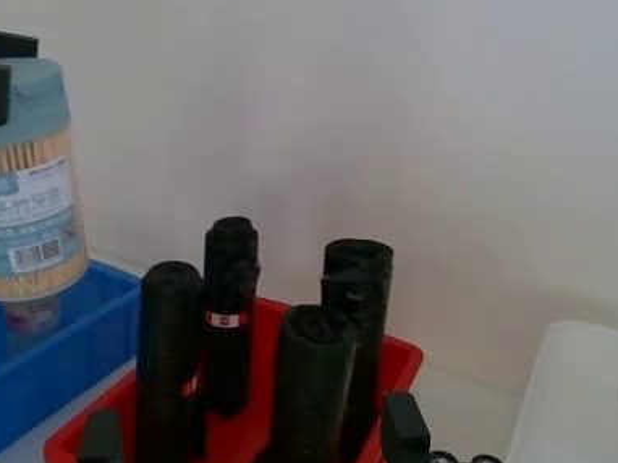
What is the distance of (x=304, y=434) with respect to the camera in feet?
1.151

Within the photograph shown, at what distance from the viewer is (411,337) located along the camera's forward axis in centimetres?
62.1

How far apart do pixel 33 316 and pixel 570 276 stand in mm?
443

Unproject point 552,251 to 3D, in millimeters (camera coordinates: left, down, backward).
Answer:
(-196, 16, -540)

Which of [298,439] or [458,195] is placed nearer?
[298,439]

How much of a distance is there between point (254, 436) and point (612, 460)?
0.865ft

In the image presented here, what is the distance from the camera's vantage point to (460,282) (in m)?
0.581

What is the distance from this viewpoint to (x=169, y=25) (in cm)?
60.9

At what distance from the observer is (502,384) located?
0.598 meters

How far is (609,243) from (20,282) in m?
0.450

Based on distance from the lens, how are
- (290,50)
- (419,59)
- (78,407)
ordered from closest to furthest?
(78,407) < (419,59) < (290,50)

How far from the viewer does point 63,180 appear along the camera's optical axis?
0.715ft

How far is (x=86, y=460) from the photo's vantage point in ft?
0.475

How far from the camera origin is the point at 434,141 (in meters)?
0.547

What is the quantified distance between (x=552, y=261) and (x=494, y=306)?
6.5 cm

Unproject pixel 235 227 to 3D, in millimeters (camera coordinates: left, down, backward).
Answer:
(54, -3, -459)

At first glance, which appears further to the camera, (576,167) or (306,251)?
(306,251)

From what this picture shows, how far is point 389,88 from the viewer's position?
54.8 cm

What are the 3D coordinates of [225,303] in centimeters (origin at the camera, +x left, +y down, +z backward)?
(6.2, 5.3, -46.7)

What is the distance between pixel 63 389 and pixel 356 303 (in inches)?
9.57

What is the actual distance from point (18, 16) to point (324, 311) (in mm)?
542

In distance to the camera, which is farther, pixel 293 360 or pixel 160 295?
pixel 160 295

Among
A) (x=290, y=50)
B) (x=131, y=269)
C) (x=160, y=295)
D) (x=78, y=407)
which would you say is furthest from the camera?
(x=131, y=269)
